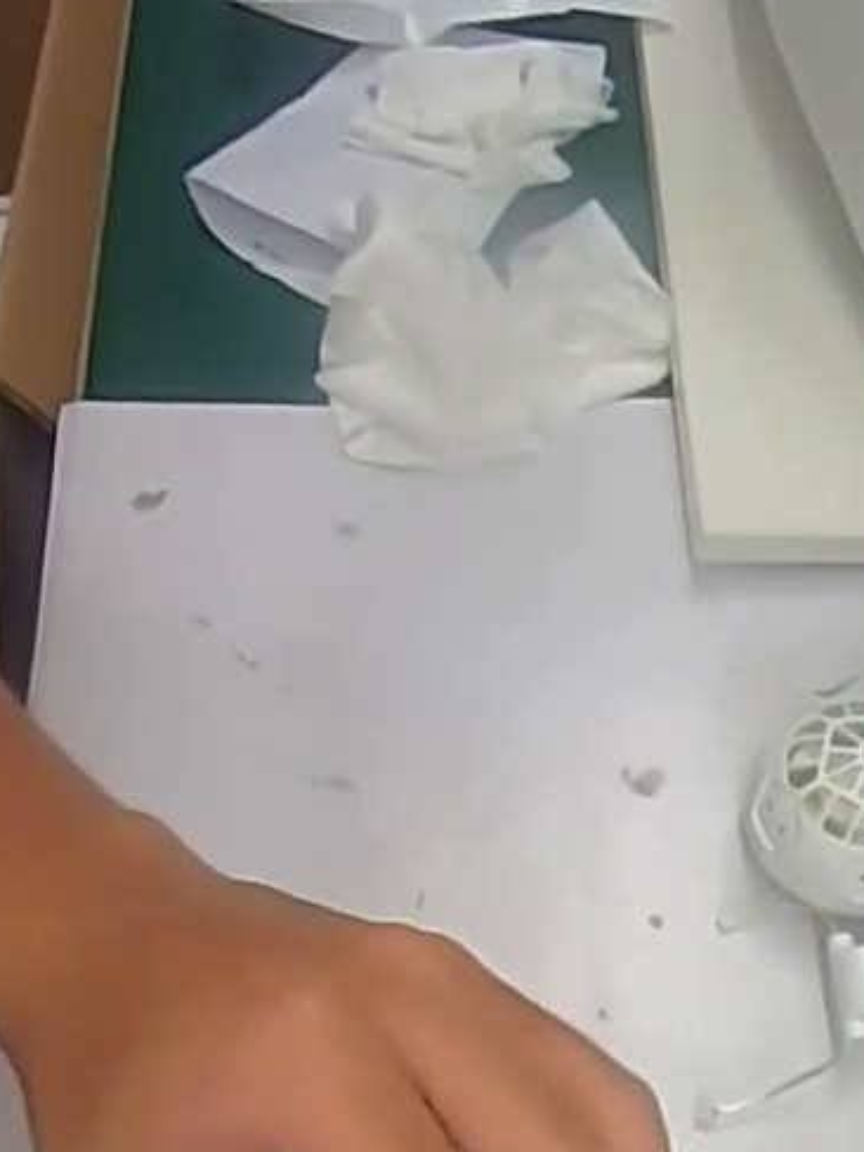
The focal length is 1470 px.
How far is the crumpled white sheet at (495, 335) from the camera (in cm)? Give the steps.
Endpoints: (320, 339), (670, 339)
Physical size: about 12.9 cm
Size in pixels = 670 - 320 = 350 px
Depth = focal length * physical size / size in pixels = 1470 * 12.9 / 350 = 54.2 cm
